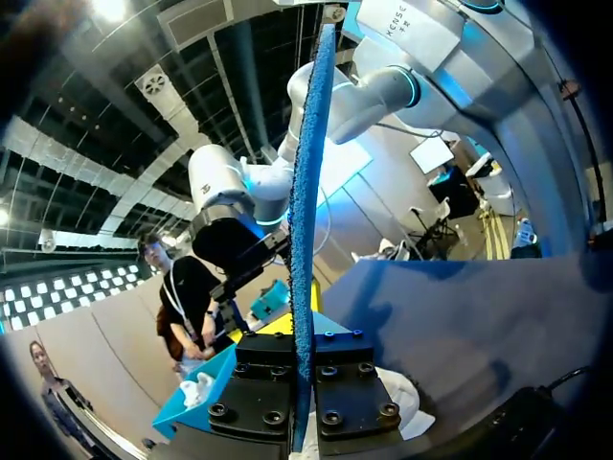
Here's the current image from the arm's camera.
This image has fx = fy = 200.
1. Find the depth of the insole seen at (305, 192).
0.07 m.
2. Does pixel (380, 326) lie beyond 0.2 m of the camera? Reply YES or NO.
YES.
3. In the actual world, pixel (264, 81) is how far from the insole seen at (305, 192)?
5.21 m.
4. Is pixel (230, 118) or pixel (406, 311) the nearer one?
Pixel (406, 311).
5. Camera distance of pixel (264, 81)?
3.73 m.
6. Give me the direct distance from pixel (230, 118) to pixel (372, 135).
3.75 m.
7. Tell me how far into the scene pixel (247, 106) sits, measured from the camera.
4.21 m.
